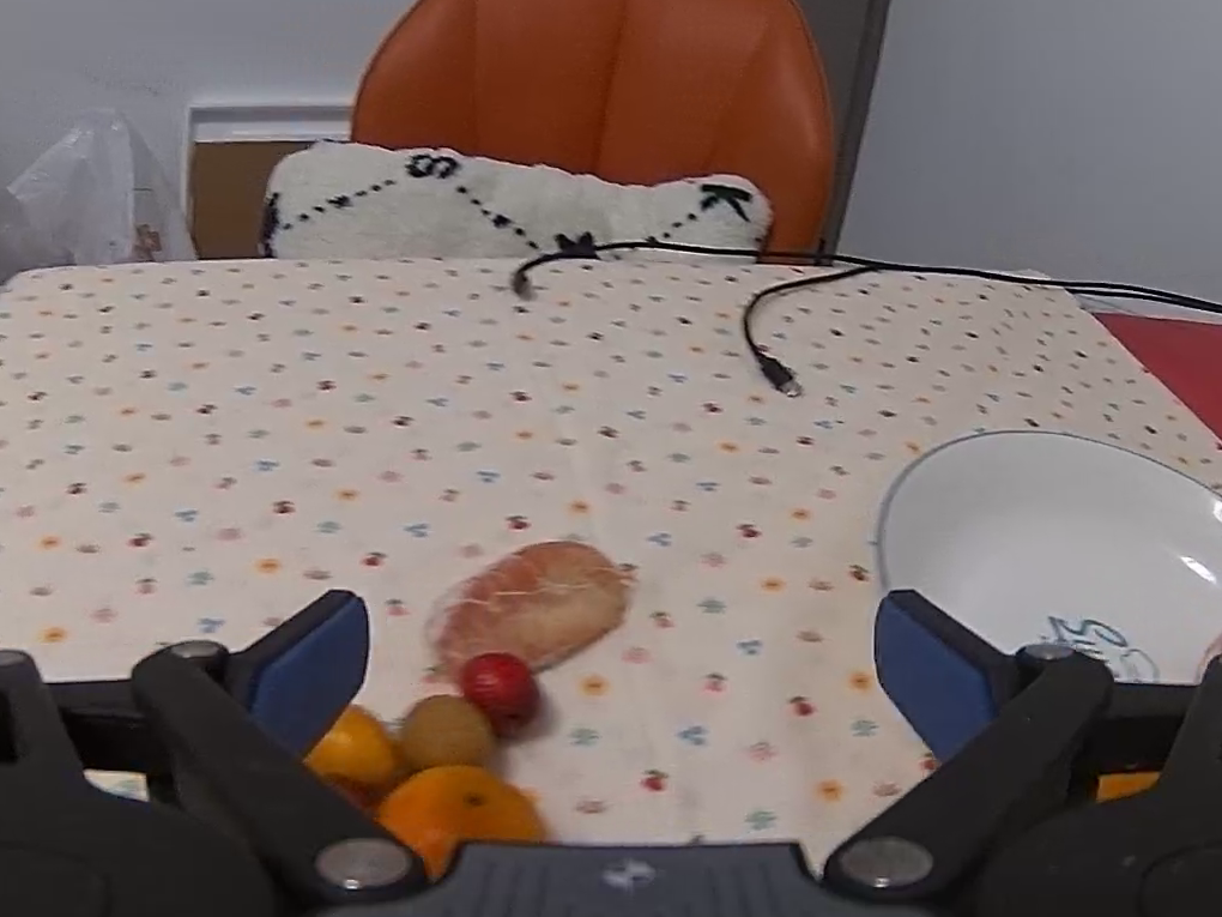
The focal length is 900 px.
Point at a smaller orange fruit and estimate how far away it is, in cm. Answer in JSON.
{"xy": [355, 748], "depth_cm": 21.4}
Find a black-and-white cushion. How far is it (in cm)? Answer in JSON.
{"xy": [516, 209], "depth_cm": 80.3}
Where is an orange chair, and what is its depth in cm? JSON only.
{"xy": [594, 95], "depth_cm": 89.0}
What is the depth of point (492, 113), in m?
0.879
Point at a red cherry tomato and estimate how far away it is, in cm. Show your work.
Position in the image: (498, 685)
Opposite edges: (474, 658), (533, 719)
Size in the image = √((533 - 474)² + (719 - 658)²) = 85 px
Physical size ≈ 2.4 cm
Depth = focal length · physical size / size in the image = 900 · 2.4 / 85 = 25.4 cm
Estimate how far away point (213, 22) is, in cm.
144.0
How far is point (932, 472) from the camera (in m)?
0.327
